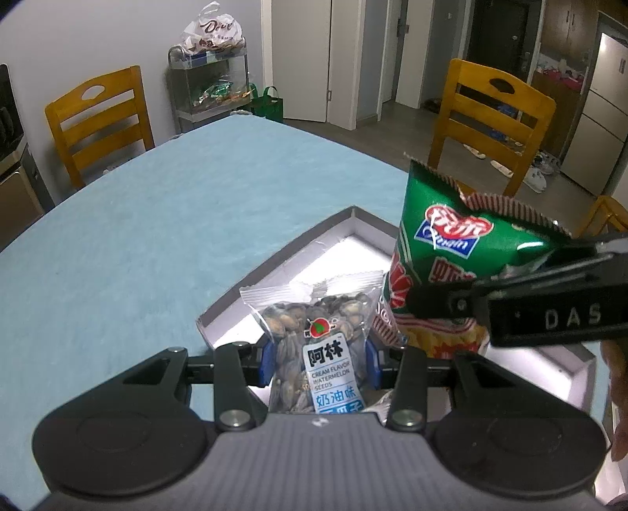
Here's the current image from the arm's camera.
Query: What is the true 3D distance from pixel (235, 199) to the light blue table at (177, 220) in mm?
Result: 83 mm
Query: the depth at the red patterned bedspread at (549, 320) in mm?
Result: no red patterned bedspread in this image
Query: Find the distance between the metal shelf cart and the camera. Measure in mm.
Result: 1197 mm
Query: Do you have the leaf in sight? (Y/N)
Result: N
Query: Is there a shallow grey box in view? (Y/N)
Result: Y
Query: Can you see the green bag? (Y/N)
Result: Y
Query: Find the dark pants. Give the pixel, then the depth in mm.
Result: no dark pants visible
